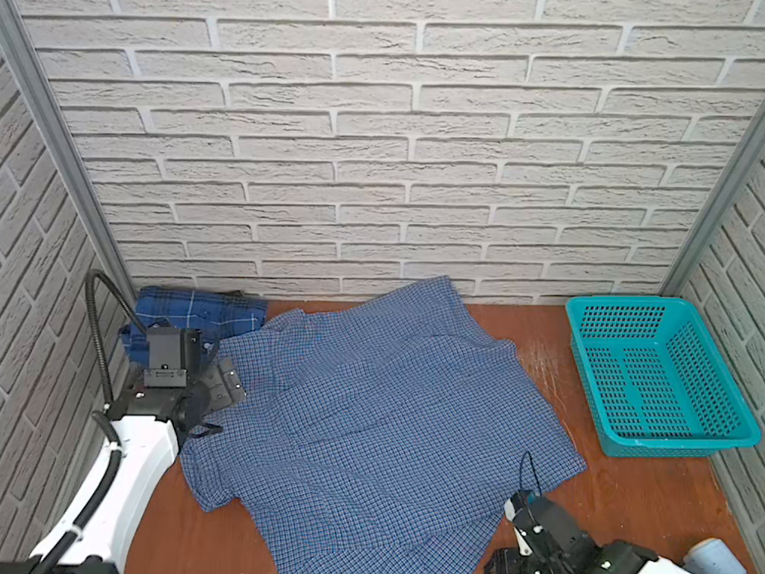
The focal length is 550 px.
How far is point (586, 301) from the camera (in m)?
1.14
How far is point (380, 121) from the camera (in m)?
0.95
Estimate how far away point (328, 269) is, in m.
1.20
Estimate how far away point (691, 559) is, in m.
0.84
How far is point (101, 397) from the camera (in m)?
1.13
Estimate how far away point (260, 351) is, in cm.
105.3
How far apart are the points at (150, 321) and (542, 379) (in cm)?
78.8
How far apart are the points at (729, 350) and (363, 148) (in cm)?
78.7
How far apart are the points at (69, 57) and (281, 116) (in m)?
0.34
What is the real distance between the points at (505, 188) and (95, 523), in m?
0.91
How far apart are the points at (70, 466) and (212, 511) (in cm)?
31.8
